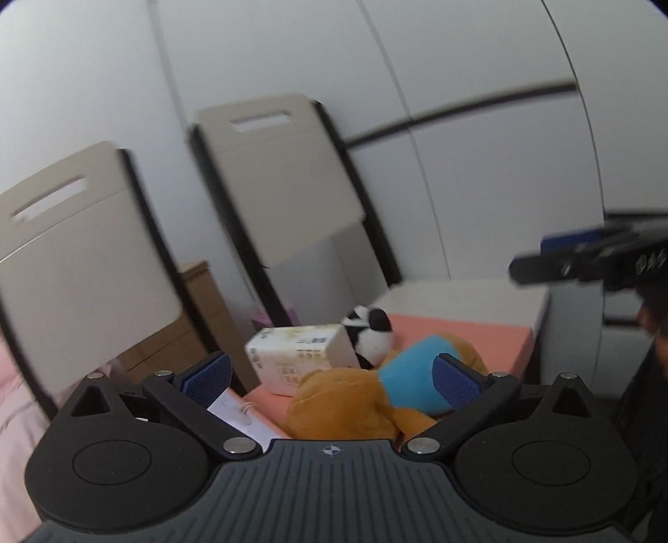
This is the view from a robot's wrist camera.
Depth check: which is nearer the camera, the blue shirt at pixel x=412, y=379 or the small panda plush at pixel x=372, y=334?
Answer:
the blue shirt
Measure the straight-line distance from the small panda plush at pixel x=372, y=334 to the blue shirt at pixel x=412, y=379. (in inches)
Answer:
5.8 inches
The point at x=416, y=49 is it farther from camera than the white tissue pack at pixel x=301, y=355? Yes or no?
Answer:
yes
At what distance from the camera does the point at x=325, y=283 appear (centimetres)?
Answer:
105.8 centimetres
